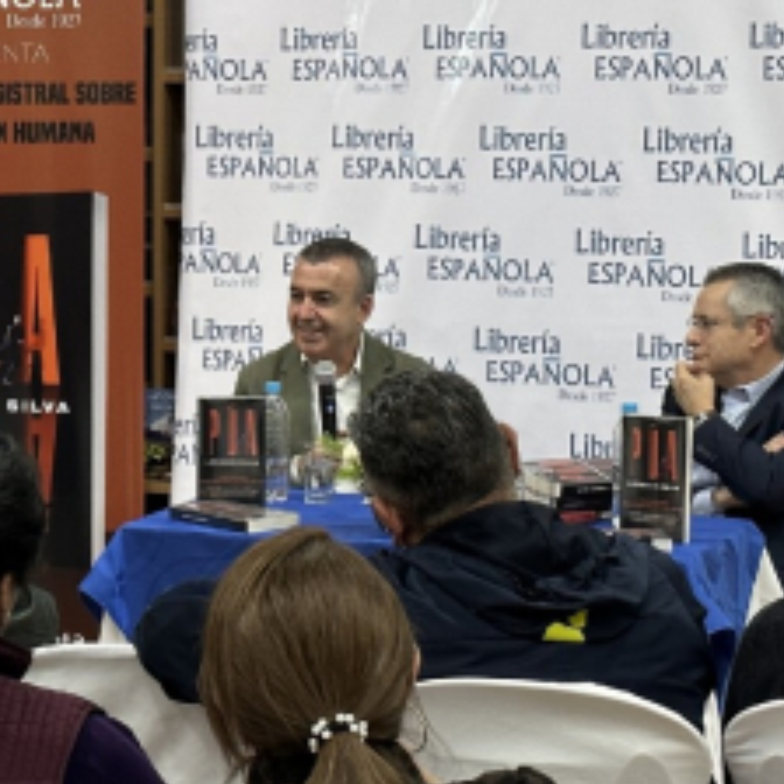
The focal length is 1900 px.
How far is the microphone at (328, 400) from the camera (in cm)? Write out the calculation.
Edges: (324, 361), (332, 438)
True size across the line of sight ≈ 19.7 cm
Size in the image = √((332 - 324)² + (438 - 361)²) = 77 px
Distance from the camera = focal length × true size / size in the image = 1900 × 19.7 / 77 = 486.1 cm
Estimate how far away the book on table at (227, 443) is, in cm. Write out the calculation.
Edges: (232, 396), (231, 501)
True size across the line of sight ≈ 22.5 cm
Size in the image = √((232 - 231)² + (501 - 396)²) = 105 px
Distance from the camera = focal length × true size / size in the image = 1900 × 22.5 / 105 = 407.1 cm
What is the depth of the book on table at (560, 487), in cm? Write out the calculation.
Edges: (519, 490), (614, 490)
True size across the line of sight ≈ 19.8 cm
Size in the image = 614 - 519 = 95 px
Distance from the camera = focal length × true size / size in the image = 1900 × 19.8 / 95 = 396.0 cm
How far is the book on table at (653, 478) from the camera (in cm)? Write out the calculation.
Edges: (657, 416), (651, 538)
True size across the line of sight ≈ 24.4 cm
Size in the image = √((657 - 651)² + (538 - 416)²) = 122 px
Distance from the camera = focal length × true size / size in the image = 1900 × 24.4 / 122 = 380.0 cm
